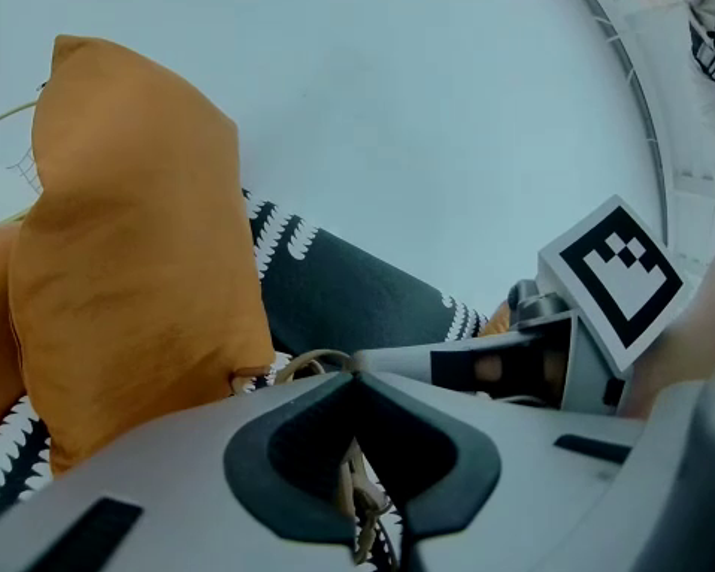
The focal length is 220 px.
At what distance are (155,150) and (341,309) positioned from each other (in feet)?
1.545

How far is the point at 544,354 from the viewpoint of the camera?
0.327 feet

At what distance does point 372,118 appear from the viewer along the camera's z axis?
49.5 centimetres

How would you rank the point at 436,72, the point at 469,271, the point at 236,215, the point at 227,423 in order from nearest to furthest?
the point at 227,423
the point at 236,215
the point at 436,72
the point at 469,271

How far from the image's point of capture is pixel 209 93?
36.7 cm

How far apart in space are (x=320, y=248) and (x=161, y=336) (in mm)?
377

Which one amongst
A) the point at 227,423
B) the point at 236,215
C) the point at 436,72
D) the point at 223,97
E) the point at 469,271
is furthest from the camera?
the point at 469,271

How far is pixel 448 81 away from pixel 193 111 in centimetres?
68.6

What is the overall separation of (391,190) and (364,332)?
38.6 centimetres

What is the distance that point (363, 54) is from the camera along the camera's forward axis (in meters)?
0.421

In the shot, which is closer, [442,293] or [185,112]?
[185,112]

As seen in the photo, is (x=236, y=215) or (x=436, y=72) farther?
(x=436, y=72)

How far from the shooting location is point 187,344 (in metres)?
0.226

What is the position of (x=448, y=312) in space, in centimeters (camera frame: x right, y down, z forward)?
(28.1, 8.6, 67.4)

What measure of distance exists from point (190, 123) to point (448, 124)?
651 mm

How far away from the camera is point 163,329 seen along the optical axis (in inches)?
7.77

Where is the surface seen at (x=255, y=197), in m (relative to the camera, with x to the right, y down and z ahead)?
(-0.237, -0.202, 0.473)

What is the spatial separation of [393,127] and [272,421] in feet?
2.166

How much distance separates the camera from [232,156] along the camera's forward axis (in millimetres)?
334

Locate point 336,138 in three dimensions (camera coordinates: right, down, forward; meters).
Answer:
(-0.052, -0.369, 0.494)

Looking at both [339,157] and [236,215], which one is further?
[339,157]

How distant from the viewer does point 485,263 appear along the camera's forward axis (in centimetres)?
74.1

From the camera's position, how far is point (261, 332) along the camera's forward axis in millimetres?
397
